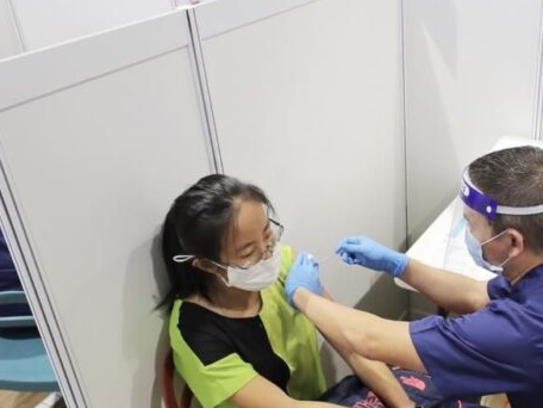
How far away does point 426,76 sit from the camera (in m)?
2.56

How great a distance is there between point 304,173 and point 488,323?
2.96 feet

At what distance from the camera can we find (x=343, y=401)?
167 cm

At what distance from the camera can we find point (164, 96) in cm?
152

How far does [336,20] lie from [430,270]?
859mm

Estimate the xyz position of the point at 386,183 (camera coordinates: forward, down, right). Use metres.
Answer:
(2.64, -0.08, 0.48)

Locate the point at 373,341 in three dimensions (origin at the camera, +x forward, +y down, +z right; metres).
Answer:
(1.45, 0.31, 0.23)

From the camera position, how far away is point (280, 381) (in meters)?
1.62

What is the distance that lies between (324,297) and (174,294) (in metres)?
0.37

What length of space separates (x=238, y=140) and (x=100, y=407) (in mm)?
717

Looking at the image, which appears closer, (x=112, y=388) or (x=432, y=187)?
(x=112, y=388)

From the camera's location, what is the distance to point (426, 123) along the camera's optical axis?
2.65 meters

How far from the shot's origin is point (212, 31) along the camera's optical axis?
1.62 m

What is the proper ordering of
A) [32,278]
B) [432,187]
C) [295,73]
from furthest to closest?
1. [432,187]
2. [295,73]
3. [32,278]

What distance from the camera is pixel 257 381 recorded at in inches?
57.3

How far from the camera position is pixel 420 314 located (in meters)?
2.96

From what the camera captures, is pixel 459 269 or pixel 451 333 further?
pixel 459 269

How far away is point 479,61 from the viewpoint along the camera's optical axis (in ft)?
7.88

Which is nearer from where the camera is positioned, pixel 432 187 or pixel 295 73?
pixel 295 73

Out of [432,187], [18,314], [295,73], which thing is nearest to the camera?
[295,73]

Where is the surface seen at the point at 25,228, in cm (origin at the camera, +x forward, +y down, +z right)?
(125, 4, -41)

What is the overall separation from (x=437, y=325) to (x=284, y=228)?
0.54m

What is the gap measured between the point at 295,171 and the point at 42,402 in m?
1.63
